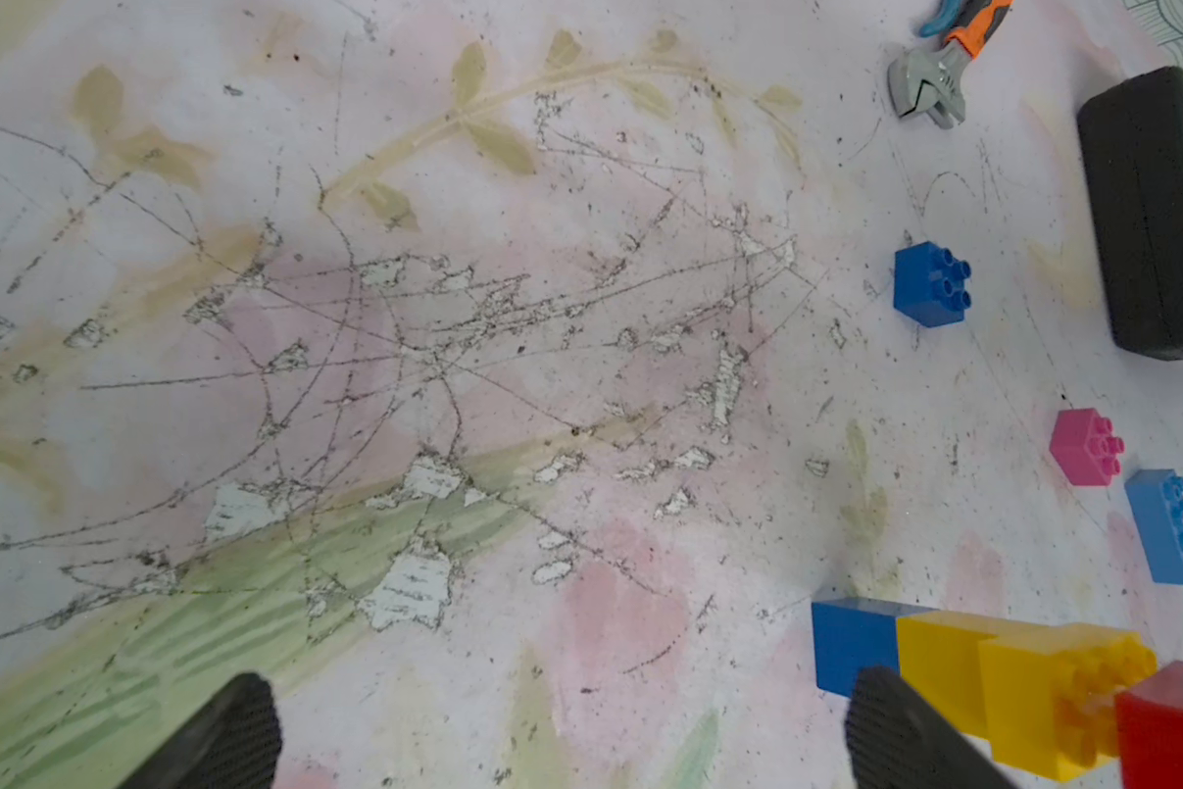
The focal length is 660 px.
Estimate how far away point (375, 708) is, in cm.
18.6
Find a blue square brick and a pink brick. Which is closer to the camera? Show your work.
Blue square brick: at (932, 296), depth ≈ 33.3 cm
Pink brick: at (1082, 443), depth ≈ 39.0 cm
Compare the depths: 33.3 < 39.0
Closer: blue square brick
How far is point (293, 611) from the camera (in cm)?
18.0
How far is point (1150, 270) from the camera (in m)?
0.458
